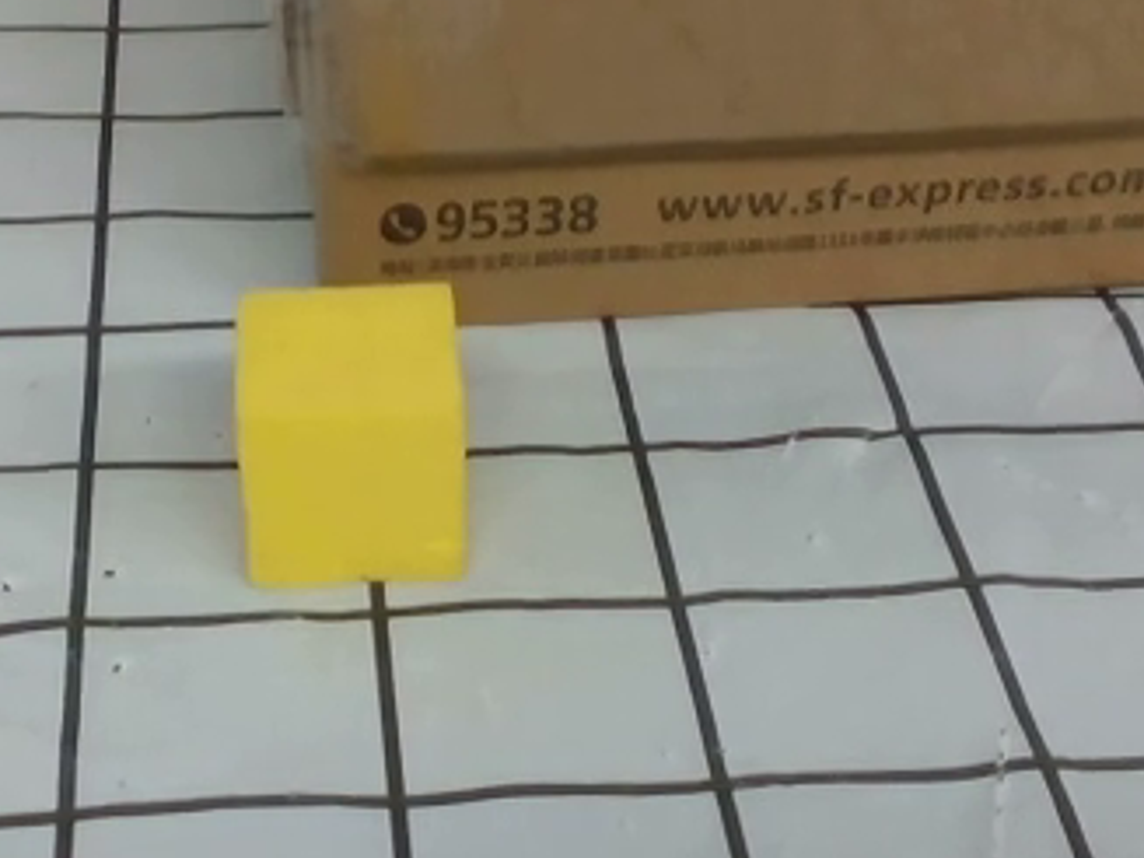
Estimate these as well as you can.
- How far from the camera would you say the yellow cube is?
(1) 56 inches (2) 27 inches (3) 13 inches
- 3
